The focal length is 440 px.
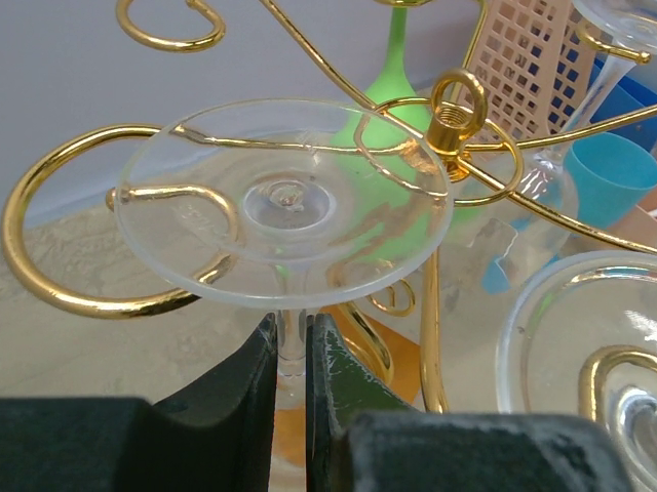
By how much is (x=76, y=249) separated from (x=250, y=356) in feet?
1.504

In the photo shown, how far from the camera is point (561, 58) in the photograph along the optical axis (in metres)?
0.574

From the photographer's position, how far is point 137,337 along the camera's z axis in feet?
1.402

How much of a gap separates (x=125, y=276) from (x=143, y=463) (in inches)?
18.61

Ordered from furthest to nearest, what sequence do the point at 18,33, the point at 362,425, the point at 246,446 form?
the point at 18,33
the point at 246,446
the point at 362,425

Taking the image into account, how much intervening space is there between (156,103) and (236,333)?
28.9 cm

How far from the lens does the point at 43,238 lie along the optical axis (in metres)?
0.487

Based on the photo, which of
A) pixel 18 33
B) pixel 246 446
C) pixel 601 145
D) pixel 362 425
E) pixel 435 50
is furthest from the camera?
pixel 435 50

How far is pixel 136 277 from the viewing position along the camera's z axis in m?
0.469

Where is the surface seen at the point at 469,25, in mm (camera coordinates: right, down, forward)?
(238, -374, 746)

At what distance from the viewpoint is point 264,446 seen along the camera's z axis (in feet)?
0.319

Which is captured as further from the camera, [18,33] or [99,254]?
[99,254]

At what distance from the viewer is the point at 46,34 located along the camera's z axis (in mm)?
406

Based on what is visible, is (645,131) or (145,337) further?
(645,131)

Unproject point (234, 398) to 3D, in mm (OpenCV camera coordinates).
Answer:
(-17, 28, 80)

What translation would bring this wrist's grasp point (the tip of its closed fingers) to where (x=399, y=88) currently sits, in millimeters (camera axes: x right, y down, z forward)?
(50, -117, 106)

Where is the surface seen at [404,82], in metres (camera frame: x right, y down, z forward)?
(0.044, -0.095, 0.256)

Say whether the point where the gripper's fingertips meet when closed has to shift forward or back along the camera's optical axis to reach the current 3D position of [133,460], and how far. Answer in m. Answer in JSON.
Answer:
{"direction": "back", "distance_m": 0.110}

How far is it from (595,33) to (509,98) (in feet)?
1.394

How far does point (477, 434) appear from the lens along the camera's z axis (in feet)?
0.107

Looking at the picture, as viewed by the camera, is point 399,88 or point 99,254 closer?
point 399,88

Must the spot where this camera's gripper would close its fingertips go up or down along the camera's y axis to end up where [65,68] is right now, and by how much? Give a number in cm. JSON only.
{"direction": "up", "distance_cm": 20.4}

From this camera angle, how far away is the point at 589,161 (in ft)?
1.467

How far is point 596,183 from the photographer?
0.397 m

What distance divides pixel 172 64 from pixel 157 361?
0.327 metres

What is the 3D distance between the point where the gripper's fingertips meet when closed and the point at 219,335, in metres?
0.314

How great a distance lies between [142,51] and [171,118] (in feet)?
0.292
